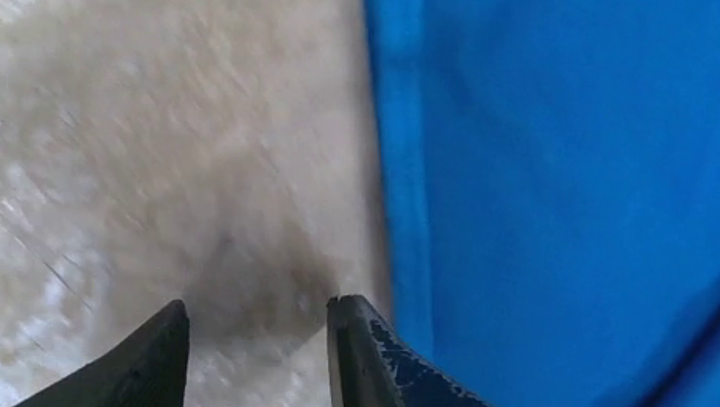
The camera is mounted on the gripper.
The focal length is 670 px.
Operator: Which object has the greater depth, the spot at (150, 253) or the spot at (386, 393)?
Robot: the spot at (150, 253)
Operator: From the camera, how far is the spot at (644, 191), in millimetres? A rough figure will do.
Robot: about 166 mm
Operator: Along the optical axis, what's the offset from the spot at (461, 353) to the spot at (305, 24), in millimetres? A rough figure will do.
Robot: about -26 mm
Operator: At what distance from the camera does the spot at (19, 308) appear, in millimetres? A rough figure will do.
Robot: about 139 mm
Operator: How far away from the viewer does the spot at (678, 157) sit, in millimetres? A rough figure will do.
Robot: about 166 mm
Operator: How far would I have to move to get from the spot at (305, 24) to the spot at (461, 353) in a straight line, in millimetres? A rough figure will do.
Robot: about 86 mm
